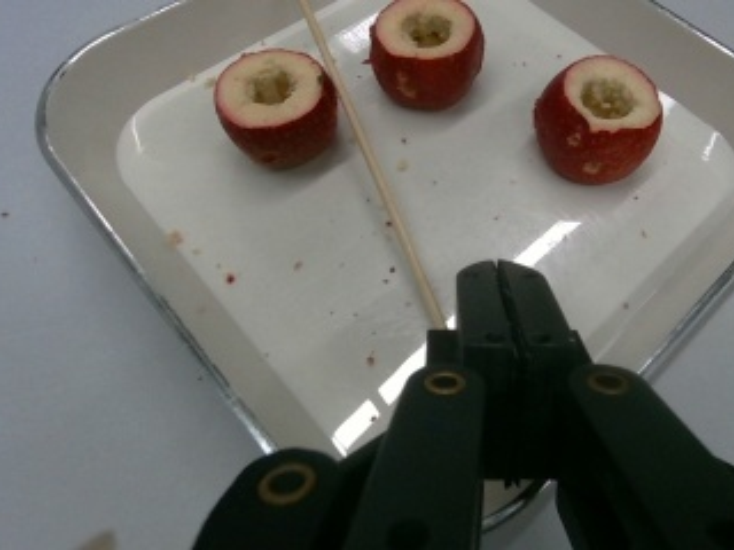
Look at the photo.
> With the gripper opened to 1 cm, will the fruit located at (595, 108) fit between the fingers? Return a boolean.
false
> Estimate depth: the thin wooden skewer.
About 11.5 cm.
